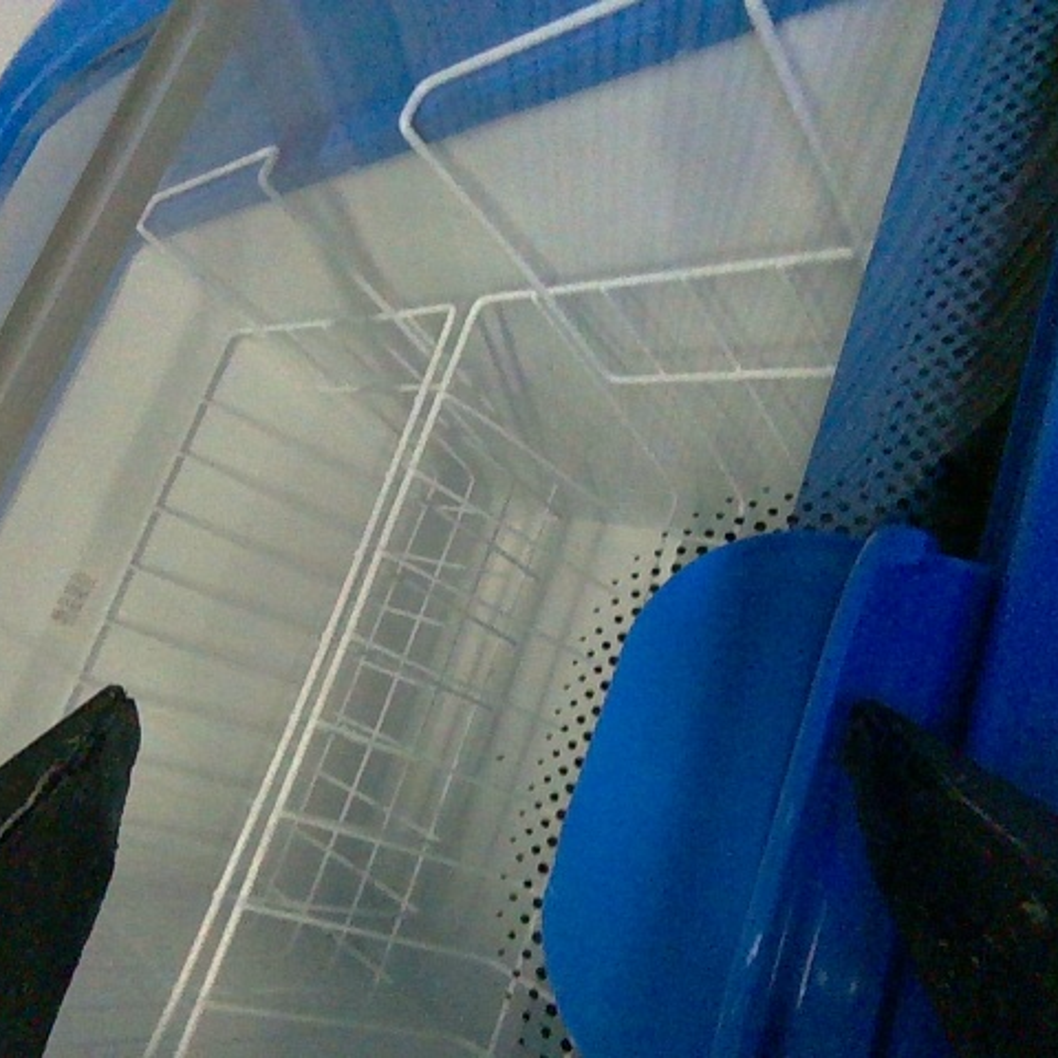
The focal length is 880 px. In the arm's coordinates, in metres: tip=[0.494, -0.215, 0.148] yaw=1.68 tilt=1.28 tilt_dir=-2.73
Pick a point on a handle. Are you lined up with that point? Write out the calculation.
Handle: at (695, 794)
Going straight down, the gripper lands at: (621, 791)
Offset right in the image ≈ 0.011 m
Offset up in the image ≈ -0.003 m
Image right, in the arm's axes = (cos(yaw), sin(yaw)) = (cos(1.68), sin(1.68)) = (-0.109, 0.994)
Image up, in the arm's axes = (-sin(yaw), cos(yaw)) = (-0.994, -0.109)
Move = offset right · image right + offset up · image up = 0.011 · (-0.109, 0.994) + (-0.003) · (-0.994, -0.109) = (0.002, 0.011) m
New position = tip + move = (0.494, -0.215) + (0.002, 0.011) = (0.496, -0.204) m
Length of the move = √(0.002² + 0.011²) = 0.011 m
Lined up (within 0.02 m)? 0.011 < 0.02, so yes
